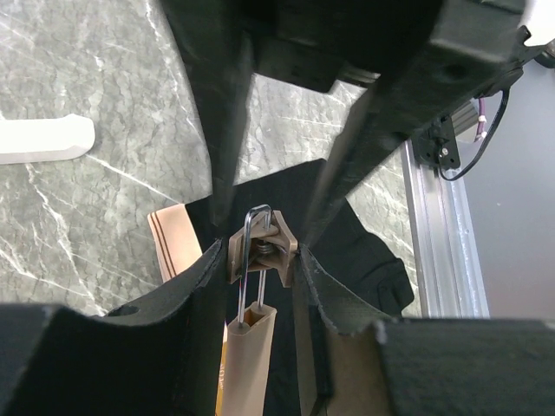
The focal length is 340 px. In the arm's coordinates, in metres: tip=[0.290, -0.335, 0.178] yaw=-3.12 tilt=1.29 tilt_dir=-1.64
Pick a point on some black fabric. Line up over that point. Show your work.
Black fabric: at (351, 253)
Going straight down, the gripper lands at: (262, 250)
Error right in the picture ≈ 0.140 m
Error up in the picture ≈ 0.053 m
Picture right, in the arm's axes = (cos(yaw), sin(yaw)) = (cos(-3.12), sin(-3.12)) = (-1.000, -0.022)
Picture up, in the arm's axes = (-sin(yaw), cos(yaw)) = (0.022, -1.000)
Move = error right × picture right + error up × picture up = 0.140 × (-1.000, -0.022) + 0.053 × (0.022, -1.000) = (-0.139, -0.056) m
Goal = tip + move = (0.290, -0.335) + (-0.139, -0.056) = (0.151, -0.391) m
Length of the move = √((-0.139)² + (-0.056)²) = 0.150 m
Lined up before moving (within 0.02 m)? 0.150 ≥ 0.02, so no
